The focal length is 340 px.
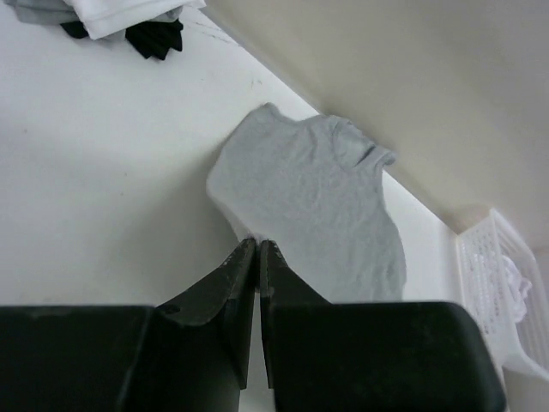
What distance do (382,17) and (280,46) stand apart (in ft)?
0.575

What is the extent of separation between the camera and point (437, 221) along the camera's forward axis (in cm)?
81.4

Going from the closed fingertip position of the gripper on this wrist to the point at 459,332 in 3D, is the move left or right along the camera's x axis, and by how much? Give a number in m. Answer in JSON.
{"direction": "right", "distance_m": 0.023}

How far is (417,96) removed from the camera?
0.612 metres

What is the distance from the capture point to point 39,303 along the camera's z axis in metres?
0.281

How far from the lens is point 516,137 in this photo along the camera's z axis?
0.632 metres

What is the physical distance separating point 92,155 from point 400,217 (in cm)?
59.1

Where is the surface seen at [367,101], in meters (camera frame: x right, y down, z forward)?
(0.193, -0.211, 0.646)

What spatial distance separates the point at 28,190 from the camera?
1.004 ft

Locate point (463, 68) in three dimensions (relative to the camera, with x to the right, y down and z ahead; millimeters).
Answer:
(326, -237, 551)

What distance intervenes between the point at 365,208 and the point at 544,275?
1.998 feet

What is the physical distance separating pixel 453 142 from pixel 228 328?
0.736 metres

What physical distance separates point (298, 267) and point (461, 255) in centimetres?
58.3

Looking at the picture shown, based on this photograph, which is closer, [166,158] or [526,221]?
[166,158]

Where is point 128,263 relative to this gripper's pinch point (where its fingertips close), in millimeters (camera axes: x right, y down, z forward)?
(-137, 37, 189)

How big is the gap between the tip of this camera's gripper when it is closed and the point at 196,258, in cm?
25.2

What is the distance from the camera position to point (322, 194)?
0.553m

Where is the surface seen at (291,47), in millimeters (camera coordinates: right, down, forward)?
(41, -292, 596)

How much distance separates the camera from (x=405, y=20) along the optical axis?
0.515m

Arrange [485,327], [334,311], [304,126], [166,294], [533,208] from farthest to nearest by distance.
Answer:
[533,208]
[485,327]
[304,126]
[166,294]
[334,311]

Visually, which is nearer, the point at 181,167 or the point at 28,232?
the point at 28,232

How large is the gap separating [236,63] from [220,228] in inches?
11.69

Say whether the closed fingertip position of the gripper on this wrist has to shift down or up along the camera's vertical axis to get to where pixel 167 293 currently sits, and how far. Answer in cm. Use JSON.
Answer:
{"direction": "down", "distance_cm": 7.1}

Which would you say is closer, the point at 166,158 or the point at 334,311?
the point at 334,311

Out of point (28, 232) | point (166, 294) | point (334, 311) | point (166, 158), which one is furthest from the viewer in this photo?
point (166, 158)

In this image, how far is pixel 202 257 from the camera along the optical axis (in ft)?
1.286

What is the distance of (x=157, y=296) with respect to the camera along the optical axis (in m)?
0.345
